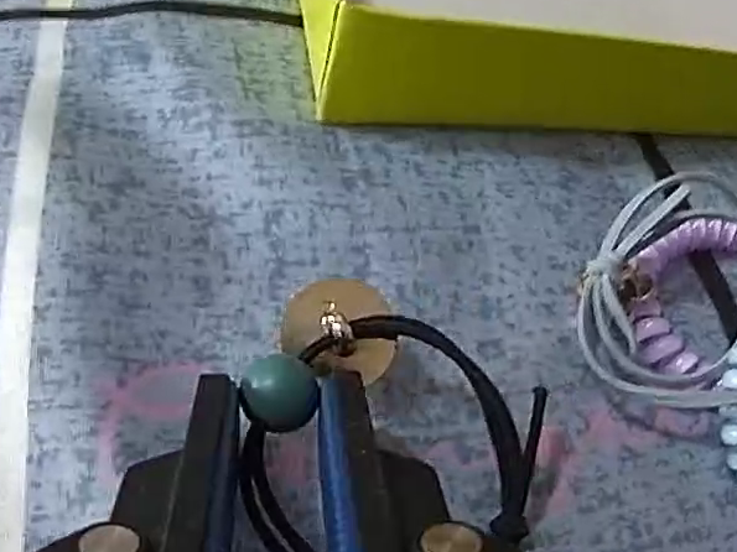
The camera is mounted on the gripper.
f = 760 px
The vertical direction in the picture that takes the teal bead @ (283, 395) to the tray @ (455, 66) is up.
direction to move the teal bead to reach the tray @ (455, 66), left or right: right
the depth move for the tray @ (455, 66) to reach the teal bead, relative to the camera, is closer
